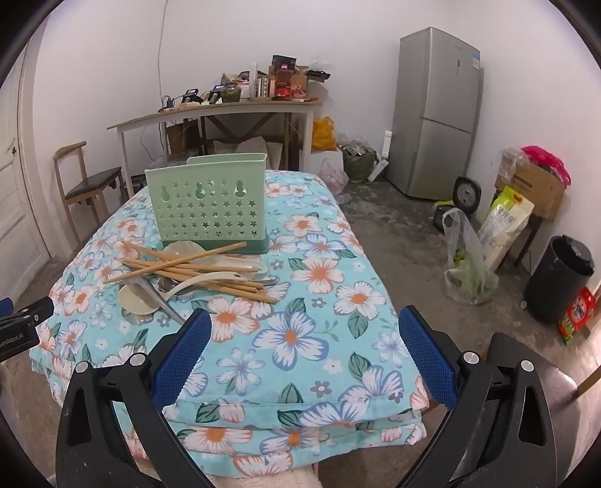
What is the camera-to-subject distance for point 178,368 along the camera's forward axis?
69 millimetres

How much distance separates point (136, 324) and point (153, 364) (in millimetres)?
220

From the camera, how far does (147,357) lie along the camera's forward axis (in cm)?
6.1

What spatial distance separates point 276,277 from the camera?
30.6cm

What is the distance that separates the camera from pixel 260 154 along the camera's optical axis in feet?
1.044

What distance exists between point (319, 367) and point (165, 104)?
1950mm

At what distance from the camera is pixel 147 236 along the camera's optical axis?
35.2 cm

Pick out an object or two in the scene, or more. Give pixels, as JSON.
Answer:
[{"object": "cardboard box", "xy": [533, 188]}, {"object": "dark bin", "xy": [559, 278]}]

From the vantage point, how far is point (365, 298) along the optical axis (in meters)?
0.283

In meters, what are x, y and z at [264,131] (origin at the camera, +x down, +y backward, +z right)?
(-1.002, -1.814, -0.373)

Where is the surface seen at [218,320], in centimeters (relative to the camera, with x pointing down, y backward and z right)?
(8.3, -23.8, -9.9)

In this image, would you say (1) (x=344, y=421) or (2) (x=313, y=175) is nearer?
(1) (x=344, y=421)

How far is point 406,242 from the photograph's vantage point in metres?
1.322

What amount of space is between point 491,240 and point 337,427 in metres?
1.381

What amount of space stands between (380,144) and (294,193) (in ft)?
6.689

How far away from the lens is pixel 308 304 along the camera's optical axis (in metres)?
0.271

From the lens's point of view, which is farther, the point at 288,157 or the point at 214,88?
the point at 288,157

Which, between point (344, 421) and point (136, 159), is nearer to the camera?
point (344, 421)
